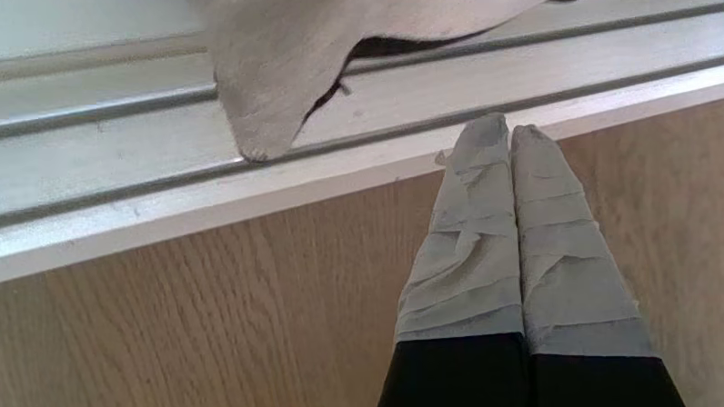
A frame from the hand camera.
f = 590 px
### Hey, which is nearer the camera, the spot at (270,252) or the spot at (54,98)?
The spot at (54,98).

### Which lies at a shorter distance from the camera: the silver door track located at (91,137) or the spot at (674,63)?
The silver door track located at (91,137).

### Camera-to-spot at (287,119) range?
21.9 cm.

